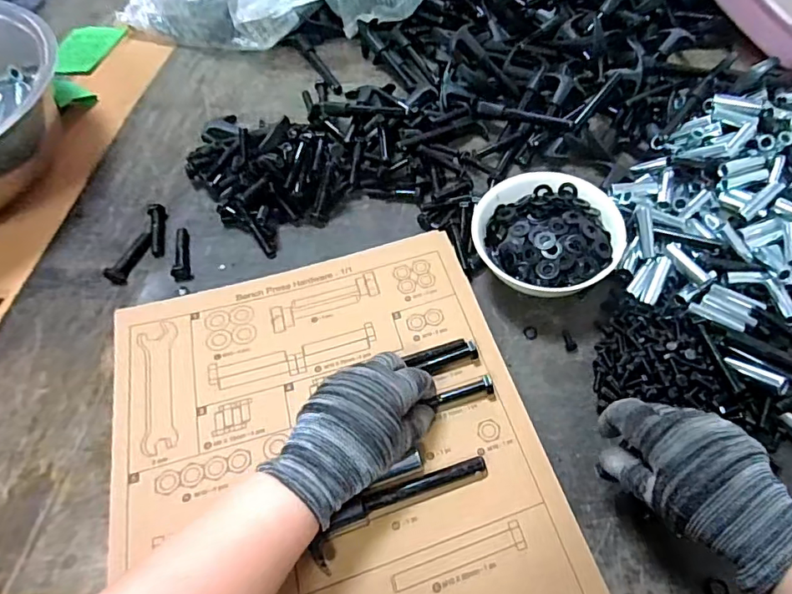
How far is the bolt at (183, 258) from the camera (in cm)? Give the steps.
Edges: (178, 228), (182, 283)
True span ≈ 5.4 cm
Apparent span = sqrt((182 - 178)^2 + (283 - 228)^2) = 55 px
Focal length ≈ 510 px
Depth = focal length * true span / apparent span = 510 * 5.4 / 55 = 50.1 cm
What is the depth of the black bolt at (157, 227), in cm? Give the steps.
Edges: (156, 203), (161, 257)
True span ≈ 5.5 cm
Apparent span = sqrt((161 - 156)^2 + (257 - 203)^2) = 54 px
Depth = focal length * true span / apparent span = 510 * 5.5 / 54 = 51.9 cm
